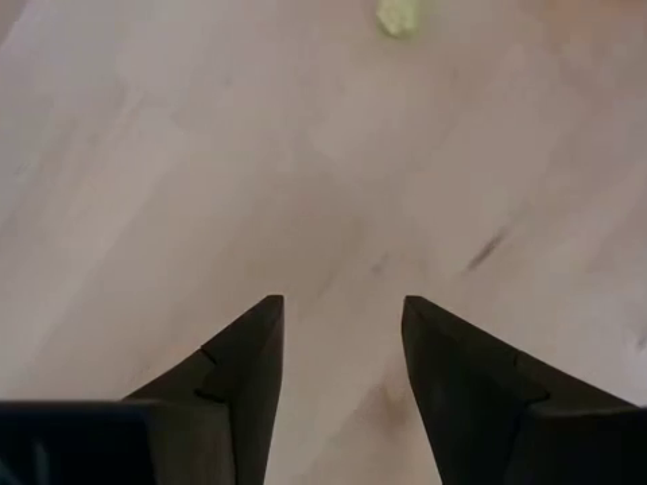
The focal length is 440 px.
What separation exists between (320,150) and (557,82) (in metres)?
0.11

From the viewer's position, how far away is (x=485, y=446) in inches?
2.62

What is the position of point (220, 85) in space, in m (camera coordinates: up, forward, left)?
(0.073, 0.200, 0.048)

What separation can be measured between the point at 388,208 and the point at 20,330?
0.19 meters

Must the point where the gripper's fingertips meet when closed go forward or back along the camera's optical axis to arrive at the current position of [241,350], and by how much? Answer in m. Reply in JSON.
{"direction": "back", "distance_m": 0.035}

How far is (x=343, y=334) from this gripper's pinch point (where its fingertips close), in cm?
10.5

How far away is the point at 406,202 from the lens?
208mm

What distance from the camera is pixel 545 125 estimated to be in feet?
0.68

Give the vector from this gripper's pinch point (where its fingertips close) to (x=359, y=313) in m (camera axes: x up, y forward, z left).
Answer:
(-0.014, 0.102, -0.012)

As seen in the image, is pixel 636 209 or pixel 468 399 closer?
pixel 468 399

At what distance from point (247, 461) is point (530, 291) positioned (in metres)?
0.18

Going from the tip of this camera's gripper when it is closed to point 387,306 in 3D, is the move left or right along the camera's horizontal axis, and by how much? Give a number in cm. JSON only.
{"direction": "right", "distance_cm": 2.6}

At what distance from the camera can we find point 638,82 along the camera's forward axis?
0.685ft

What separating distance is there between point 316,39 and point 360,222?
0.09 metres

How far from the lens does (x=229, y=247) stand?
0.21 metres

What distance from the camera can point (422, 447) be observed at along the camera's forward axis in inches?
8.59

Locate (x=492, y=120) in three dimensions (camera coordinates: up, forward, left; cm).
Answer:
(5.7, 20.7, -7.8)

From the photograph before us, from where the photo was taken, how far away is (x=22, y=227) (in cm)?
20.0

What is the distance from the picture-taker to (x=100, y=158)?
200 mm

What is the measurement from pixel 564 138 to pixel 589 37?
0.05m

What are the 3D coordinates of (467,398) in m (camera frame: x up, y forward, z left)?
(-0.025, 0.071, -0.023)

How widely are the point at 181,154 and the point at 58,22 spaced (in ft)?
0.27

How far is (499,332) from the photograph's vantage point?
0.706ft

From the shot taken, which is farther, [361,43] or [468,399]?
[361,43]
